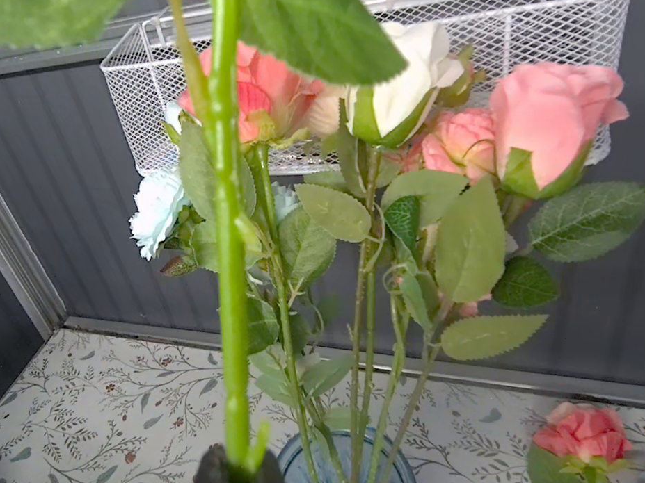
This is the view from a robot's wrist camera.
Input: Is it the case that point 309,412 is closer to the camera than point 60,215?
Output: yes
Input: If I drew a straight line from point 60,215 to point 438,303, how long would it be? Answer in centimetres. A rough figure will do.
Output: I'd say 64cm.
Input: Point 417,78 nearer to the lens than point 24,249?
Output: yes
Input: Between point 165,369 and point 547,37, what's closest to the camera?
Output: The nearer one is point 547,37.
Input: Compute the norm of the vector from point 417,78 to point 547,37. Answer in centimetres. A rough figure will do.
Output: About 13cm apart.
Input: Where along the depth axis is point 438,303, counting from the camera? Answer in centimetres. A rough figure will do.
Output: It's 30cm away.
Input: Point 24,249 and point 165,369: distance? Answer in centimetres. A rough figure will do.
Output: ~34cm
